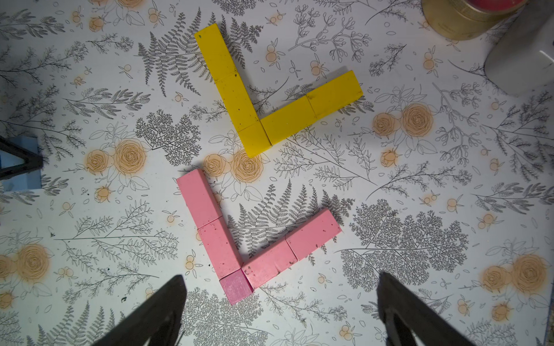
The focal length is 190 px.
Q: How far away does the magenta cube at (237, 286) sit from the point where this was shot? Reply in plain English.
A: Maybe 227mm.
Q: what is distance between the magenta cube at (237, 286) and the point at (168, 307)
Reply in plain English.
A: Around 160mm.
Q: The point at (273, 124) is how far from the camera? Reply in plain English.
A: I'd say 230mm.
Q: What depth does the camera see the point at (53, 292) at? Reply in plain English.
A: Roughly 245mm.
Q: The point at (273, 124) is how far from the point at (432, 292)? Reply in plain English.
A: ~274mm
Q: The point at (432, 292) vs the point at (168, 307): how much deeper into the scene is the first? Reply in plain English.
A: It's 157mm deeper.
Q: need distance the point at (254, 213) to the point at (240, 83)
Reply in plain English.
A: Around 147mm, point to point.
